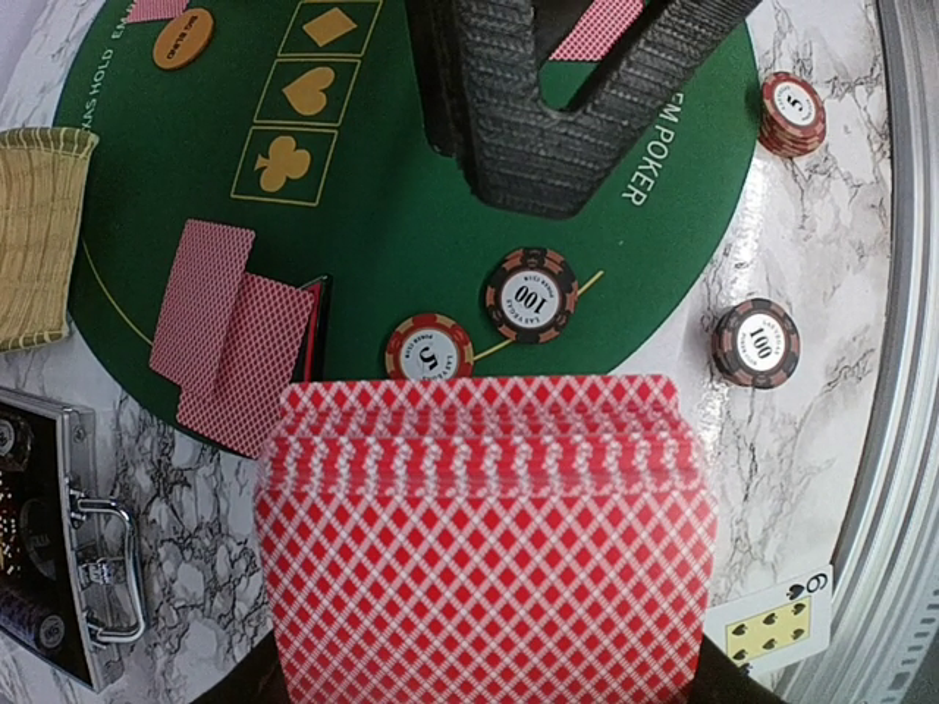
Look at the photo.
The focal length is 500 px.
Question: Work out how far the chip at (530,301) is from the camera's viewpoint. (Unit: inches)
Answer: Approx. 8.7 inches

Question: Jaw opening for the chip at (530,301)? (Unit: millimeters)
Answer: Approx. 42 millimeters

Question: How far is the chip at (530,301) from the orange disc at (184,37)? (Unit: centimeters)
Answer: Approx. 28.8 centimeters

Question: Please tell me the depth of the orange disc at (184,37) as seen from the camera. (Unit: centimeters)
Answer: Approx. 23.8 centimeters

